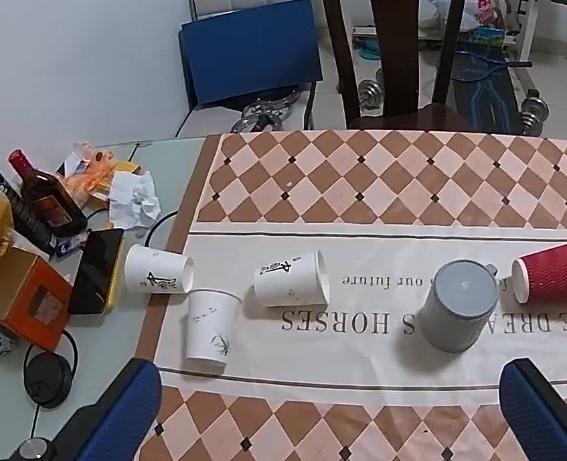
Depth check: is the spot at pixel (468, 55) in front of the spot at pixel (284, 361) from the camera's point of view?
no

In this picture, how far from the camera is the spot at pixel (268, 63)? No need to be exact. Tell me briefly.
1.3 meters from the camera.

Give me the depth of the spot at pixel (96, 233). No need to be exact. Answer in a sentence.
That's 0.7 meters.

